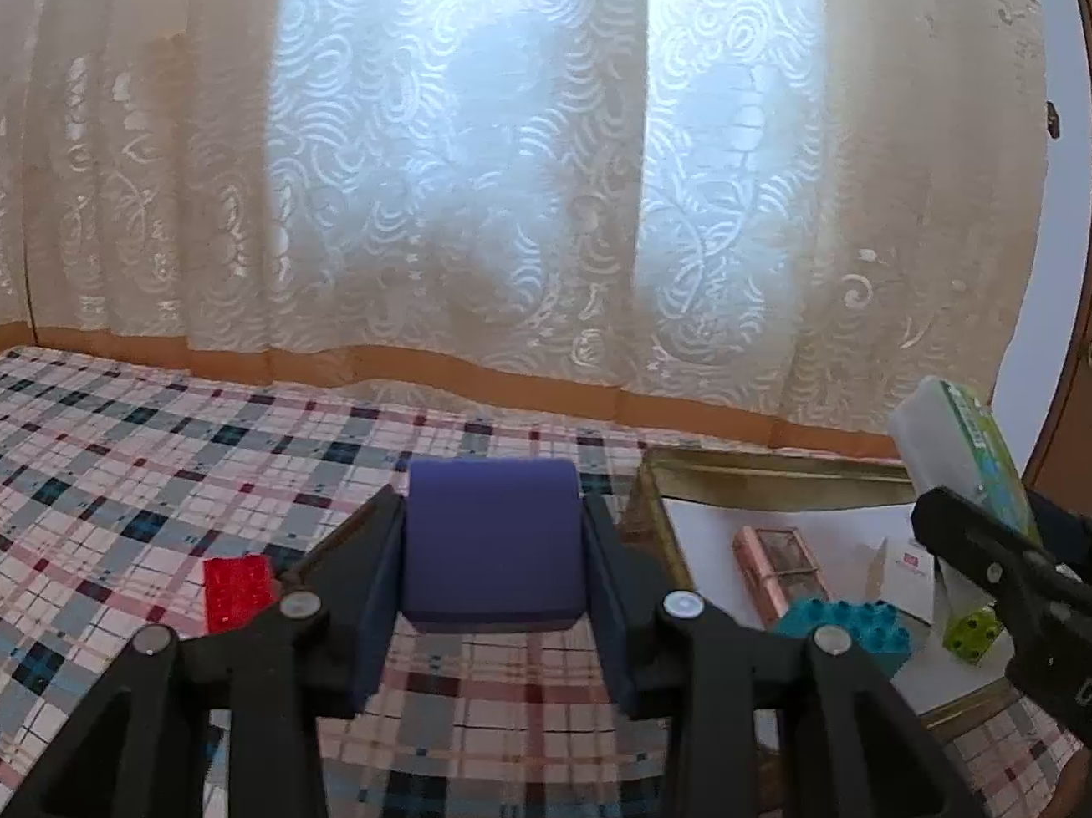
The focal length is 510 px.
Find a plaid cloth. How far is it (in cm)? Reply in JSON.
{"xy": [522, 772], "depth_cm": 14.3}
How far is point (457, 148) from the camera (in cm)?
34.7
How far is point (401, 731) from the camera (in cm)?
15.5
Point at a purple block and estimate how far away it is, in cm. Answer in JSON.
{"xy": [494, 549], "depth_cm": 10.2}
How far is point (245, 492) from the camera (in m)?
0.269
